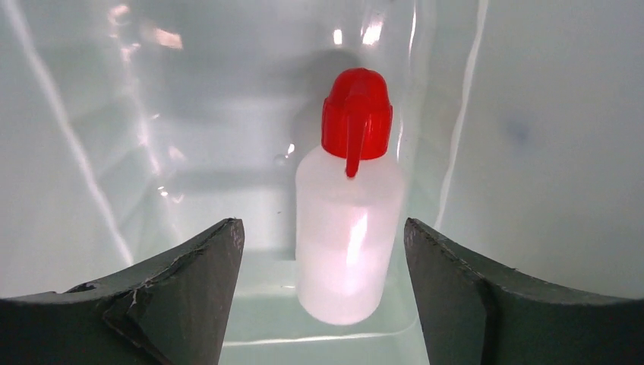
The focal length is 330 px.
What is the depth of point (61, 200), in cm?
14.7
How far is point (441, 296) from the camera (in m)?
0.10
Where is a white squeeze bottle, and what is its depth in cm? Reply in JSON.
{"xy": [349, 180], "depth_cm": 16.7}
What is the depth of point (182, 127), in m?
0.19
